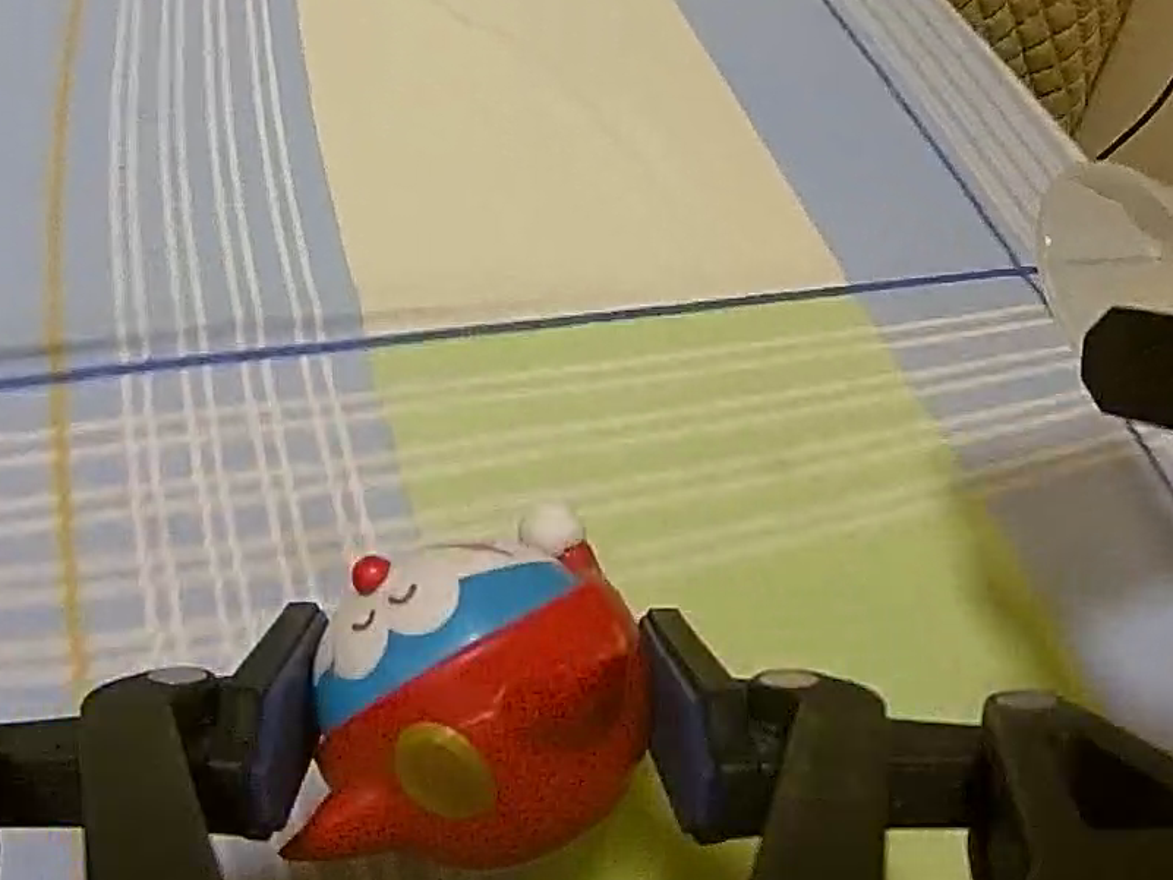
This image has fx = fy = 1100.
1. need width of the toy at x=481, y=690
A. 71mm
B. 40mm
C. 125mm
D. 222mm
B
